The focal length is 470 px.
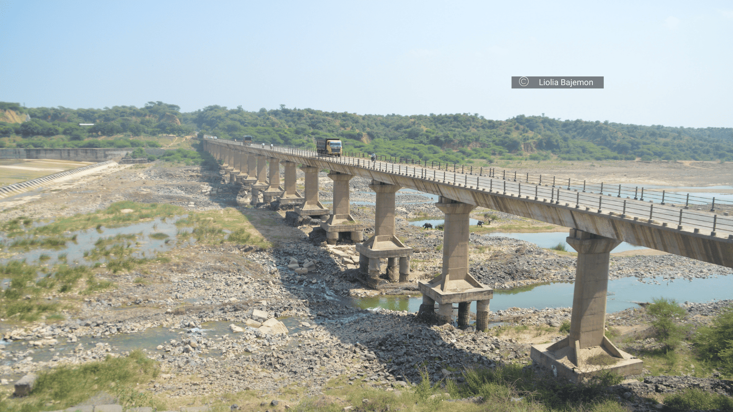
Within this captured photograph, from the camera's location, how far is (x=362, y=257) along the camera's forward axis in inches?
1503

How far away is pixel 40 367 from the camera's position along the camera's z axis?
67.7 ft

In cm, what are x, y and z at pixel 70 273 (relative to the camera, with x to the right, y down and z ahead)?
(-2107, 481, 3366)

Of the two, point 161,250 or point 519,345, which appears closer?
point 519,345

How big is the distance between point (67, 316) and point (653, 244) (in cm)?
2967

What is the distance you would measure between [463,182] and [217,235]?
2953cm

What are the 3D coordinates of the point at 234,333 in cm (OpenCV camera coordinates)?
(-720, 697, 2581)

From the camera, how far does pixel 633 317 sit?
95.6ft

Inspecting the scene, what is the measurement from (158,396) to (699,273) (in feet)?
142

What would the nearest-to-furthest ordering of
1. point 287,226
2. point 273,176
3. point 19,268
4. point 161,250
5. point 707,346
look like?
point 707,346 → point 19,268 → point 161,250 → point 287,226 → point 273,176

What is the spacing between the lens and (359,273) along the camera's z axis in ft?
123

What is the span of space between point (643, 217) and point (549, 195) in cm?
593

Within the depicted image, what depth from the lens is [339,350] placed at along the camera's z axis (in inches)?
937

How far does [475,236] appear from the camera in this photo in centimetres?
5091

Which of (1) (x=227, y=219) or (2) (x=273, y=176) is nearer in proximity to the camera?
(1) (x=227, y=219)

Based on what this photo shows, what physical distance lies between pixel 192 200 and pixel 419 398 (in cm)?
6616

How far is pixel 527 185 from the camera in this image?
1105 inches

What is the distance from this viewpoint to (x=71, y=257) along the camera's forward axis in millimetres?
39281

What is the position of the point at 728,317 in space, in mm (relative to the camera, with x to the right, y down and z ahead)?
(17335, 5346, 22641)

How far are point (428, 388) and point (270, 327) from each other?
10656 mm

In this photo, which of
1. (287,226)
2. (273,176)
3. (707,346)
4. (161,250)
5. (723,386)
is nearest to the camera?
(723,386)

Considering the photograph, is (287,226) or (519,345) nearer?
(519,345)

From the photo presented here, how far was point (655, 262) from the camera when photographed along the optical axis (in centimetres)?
4303
